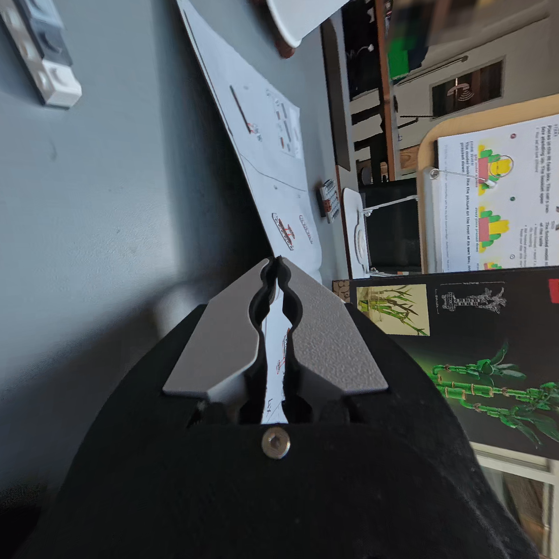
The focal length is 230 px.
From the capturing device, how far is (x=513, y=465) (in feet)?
12.229

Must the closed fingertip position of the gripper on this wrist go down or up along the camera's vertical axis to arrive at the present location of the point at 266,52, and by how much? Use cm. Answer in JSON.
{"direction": "up", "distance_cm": 20.3}

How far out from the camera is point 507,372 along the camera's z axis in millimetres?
250

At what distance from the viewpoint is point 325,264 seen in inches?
13.19

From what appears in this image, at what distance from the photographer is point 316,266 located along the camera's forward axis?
0.894ft

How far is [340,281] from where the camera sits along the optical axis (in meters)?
0.347

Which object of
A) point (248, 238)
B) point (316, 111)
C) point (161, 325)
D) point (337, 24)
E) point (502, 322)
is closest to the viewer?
point (161, 325)

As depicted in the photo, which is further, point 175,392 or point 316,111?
point 316,111

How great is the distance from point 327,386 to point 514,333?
301mm

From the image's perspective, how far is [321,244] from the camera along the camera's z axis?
32.5cm

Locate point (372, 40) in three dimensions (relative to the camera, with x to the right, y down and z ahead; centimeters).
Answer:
(53.9, -137.8, 135.5)

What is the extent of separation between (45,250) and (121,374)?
5.8cm

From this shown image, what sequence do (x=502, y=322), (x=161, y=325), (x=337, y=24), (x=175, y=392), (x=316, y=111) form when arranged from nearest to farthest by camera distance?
(x=175, y=392), (x=161, y=325), (x=502, y=322), (x=316, y=111), (x=337, y=24)

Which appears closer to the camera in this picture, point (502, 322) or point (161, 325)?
point (161, 325)

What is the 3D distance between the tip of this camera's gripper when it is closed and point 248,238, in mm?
45

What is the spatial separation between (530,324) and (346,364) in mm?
297

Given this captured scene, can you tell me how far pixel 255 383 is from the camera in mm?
73

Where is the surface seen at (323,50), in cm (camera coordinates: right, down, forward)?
(7.2, -37.4, 38.3)

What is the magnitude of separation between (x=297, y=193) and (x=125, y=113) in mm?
167

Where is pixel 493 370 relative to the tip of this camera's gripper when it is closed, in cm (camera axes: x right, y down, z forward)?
(23.5, 11.2, 10.2)

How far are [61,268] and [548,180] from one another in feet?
1.776

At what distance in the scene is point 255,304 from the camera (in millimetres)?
97

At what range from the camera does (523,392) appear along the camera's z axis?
0.243 metres

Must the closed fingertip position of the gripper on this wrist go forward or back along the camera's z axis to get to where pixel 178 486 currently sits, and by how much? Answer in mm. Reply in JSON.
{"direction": "back", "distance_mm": 109}

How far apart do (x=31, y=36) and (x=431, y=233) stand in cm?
42.2

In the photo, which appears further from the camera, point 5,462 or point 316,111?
point 316,111

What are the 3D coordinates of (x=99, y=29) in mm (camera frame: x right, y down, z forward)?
(-79, -109, 102)
